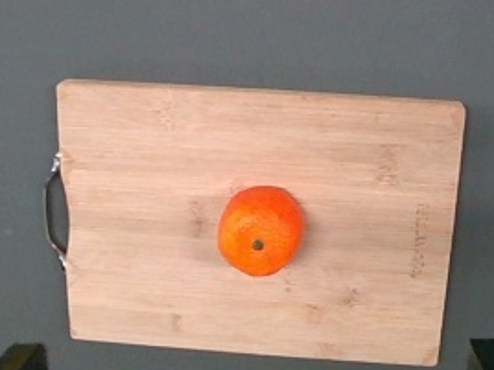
Real size question: the cutting board at <155, 157> or the orange at <260, 225>, which is bigger?
=> The cutting board
Which side of the image would the cutting board at <155, 157> move toward on its way to the orange at <260, 225>, the left or the right?
=> Right
Toward the orange at <260, 225>, does the cutting board at <155, 157> need to move up or down in the image?
=> Down
